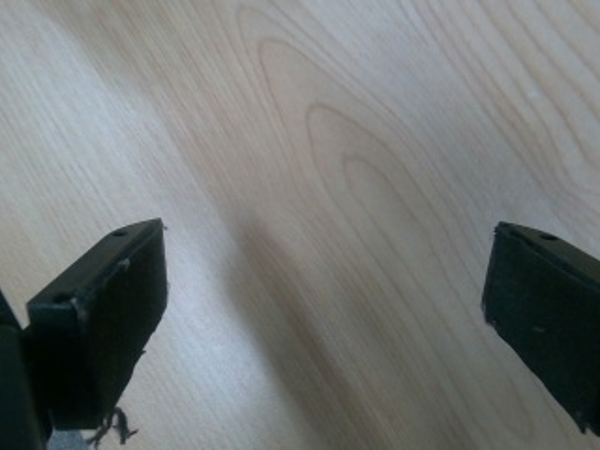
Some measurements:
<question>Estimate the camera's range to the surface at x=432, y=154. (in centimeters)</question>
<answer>~13.6 cm.</answer>
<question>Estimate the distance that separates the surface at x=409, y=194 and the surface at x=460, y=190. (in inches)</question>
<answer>~0.6 in.</answer>
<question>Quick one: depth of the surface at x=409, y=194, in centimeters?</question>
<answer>~13.6 cm.</answer>
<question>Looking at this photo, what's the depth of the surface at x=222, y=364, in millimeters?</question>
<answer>~134 mm.</answer>
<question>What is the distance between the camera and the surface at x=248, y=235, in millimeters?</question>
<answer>~136 mm.</answer>
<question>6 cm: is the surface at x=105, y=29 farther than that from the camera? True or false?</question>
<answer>True.</answer>
